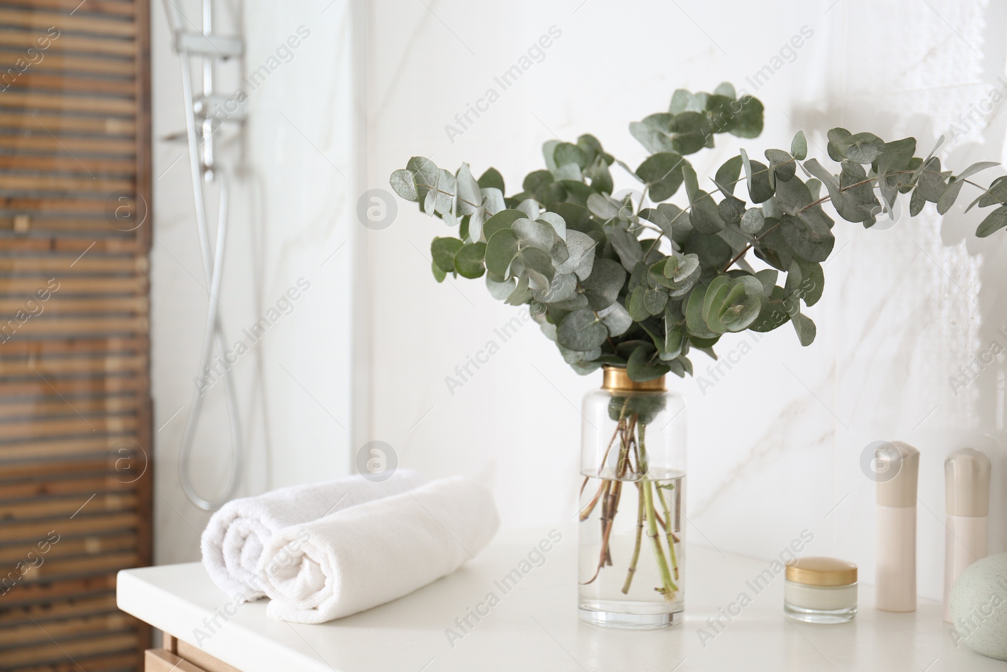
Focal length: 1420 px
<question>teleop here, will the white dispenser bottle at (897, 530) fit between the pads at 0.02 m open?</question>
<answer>no</answer>
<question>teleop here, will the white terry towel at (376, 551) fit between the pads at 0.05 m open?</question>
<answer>no</answer>
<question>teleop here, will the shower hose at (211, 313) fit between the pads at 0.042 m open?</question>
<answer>yes</answer>
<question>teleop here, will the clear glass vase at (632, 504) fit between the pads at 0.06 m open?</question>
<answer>no</answer>
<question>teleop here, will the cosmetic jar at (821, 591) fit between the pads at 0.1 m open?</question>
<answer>yes</answer>
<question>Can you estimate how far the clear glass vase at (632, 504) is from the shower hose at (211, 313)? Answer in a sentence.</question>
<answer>The direct distance between the shower hose at (211, 313) and the clear glass vase at (632, 504) works out to 1.01 m.</answer>
